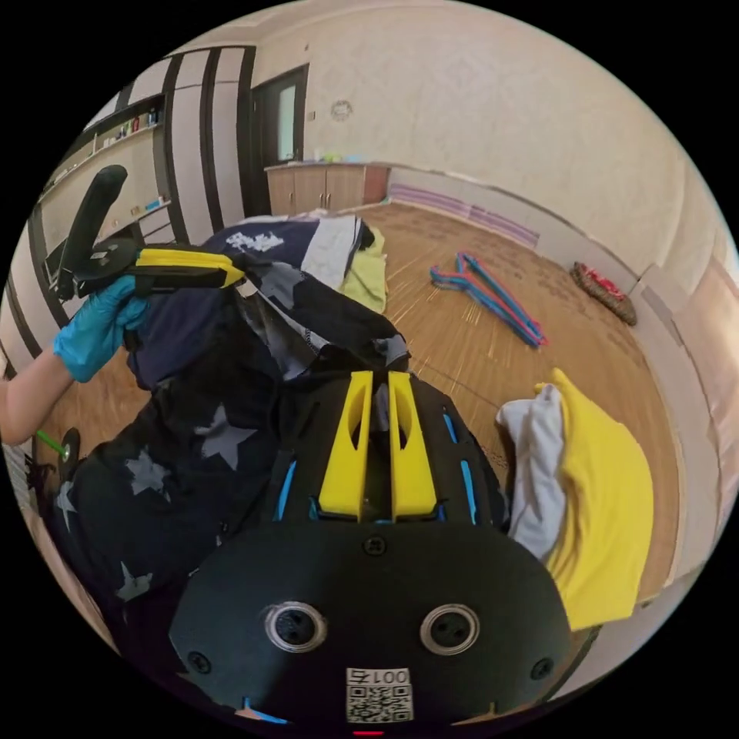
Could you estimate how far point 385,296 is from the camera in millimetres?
426

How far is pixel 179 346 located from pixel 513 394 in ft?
1.955

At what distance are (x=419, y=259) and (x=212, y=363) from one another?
2.203 ft

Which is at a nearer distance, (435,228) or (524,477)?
(524,477)

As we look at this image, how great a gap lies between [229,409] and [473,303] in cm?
56.6

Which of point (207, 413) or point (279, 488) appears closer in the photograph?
point (279, 488)

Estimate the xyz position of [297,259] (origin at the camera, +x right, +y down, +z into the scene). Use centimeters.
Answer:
(-15.9, -25.1, 41.6)

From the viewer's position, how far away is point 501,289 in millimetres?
542

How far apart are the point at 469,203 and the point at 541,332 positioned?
1472mm

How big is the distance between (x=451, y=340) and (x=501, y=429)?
0.193 meters

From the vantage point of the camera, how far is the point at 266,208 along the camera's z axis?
6.343 ft

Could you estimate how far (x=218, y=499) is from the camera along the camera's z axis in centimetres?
16.6

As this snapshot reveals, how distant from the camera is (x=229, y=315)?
0.305m

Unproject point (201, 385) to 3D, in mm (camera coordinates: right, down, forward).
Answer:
(-213, 12, 223)

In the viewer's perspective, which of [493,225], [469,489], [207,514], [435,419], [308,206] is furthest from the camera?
[308,206]

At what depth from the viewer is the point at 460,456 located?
0.233 ft

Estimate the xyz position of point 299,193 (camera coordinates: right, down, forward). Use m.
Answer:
(-0.610, -1.562, 1.409)

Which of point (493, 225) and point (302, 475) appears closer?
point (302, 475)

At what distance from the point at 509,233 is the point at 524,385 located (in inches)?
61.85

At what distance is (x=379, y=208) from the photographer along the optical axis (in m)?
1.205

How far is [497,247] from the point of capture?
99.0 centimetres

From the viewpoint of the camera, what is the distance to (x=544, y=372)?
388 millimetres

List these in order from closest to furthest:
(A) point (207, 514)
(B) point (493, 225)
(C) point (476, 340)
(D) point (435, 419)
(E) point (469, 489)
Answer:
1. (E) point (469, 489)
2. (D) point (435, 419)
3. (A) point (207, 514)
4. (C) point (476, 340)
5. (B) point (493, 225)
